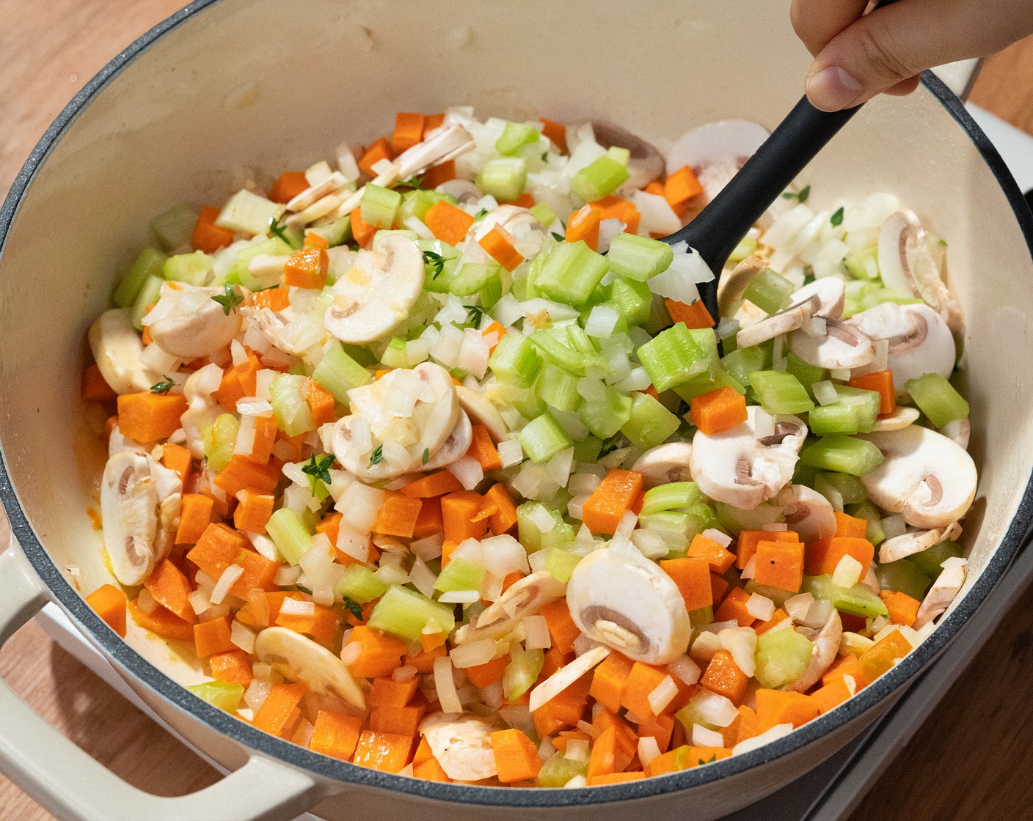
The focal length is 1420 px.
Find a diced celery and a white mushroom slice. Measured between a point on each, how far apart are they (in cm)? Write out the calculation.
Diced celery: at (842, 454), depth ≈ 41.4 cm
White mushroom slice: at (129, 517), depth ≈ 41.5 cm
Gap in the image plane ≈ 20.9 cm
Depth gap = 41.5 - 41.4 = 0.1 cm
Distance = √(gap in the image plane² + depth gap²) = √(20.9² + 0.1²) = 20.9 cm
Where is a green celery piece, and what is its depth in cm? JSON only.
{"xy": [409, 613], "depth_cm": 39.9}
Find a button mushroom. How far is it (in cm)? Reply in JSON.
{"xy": [629, 606], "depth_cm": 38.2}
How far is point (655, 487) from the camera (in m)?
0.415
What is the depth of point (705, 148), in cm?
49.4
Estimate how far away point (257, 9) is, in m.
0.450
